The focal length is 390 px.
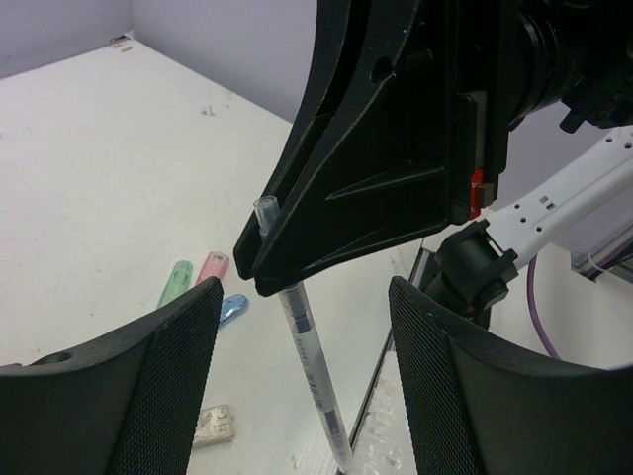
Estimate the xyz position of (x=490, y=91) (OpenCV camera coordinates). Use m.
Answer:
(0.058, -0.052, 0.133)

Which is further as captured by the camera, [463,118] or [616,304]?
[616,304]

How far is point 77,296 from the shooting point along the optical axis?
41.0 cm

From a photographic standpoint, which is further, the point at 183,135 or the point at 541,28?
the point at 183,135

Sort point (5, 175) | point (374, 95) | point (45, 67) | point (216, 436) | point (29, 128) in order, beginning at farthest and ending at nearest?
point (45, 67), point (29, 128), point (5, 175), point (216, 436), point (374, 95)

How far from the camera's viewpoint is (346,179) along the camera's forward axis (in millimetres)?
131

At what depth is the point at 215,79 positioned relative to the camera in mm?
805

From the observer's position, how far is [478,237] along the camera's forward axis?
17.23 inches

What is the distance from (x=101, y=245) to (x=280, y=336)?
240mm

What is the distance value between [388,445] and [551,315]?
37.0cm

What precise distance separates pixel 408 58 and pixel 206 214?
0.459 meters

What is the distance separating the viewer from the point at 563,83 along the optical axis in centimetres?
18.2

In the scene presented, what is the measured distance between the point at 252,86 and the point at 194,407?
76.5 centimetres

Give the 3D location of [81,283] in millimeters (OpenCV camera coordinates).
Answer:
(-266, 47, 421)

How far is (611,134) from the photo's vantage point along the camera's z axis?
39.6 cm

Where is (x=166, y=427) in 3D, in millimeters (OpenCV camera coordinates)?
(-39, 46, 95)

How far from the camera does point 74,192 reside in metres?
0.496

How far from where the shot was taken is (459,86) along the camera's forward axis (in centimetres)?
13.2

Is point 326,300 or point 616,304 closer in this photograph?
point 326,300

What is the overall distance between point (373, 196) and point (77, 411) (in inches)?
4.15

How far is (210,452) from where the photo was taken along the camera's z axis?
13.91 inches

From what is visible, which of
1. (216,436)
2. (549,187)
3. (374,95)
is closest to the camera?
(374,95)

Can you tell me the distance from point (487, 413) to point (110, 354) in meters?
0.071
